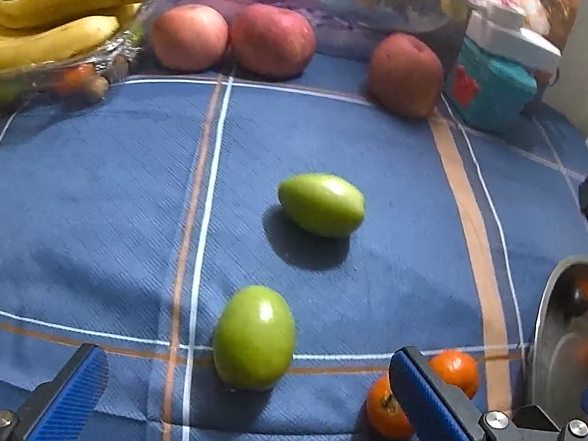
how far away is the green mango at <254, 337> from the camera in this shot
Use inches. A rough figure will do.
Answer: 6 inches
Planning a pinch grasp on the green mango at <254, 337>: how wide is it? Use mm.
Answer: 38 millimeters
